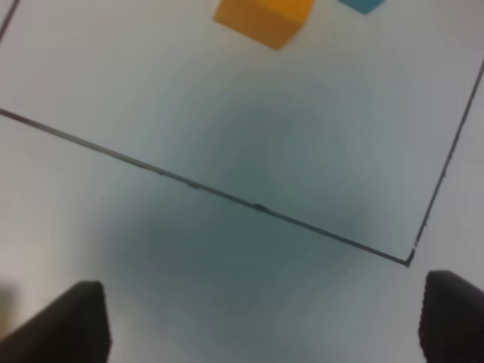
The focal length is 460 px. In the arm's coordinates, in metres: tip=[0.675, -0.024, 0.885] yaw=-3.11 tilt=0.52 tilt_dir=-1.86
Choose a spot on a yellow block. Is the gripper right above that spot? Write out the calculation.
Yellow block: at (271, 22)
Where the gripper would land: (200, 262)
Offset right in the picture ≈ 0.029 m
Offset up in the picture ≈ 0.115 m
Picture right, in the arm's axes = (cos(yaw), sin(yaw)) = (cos(-3.11), sin(-3.11)) = (-1.000, -0.032)
Picture up, in the arm's axes = (-sin(yaw), cos(yaw)) = (0.032, -1.000)
Move = offset right × picture right + offset up × picture up = 0.029 × (-1.000, -0.032) + 0.115 × (0.032, -1.000) = (-0.025, -0.116) m
New position = tip + move = (0.675, -0.024) + (-0.025, -0.116) = (0.650, -0.140) m
Distance to move = √((-0.025)² + (-0.116)²) = 0.119 m
Lined up (within 0.02 m)? 0.119 ≥ 0.02, so no
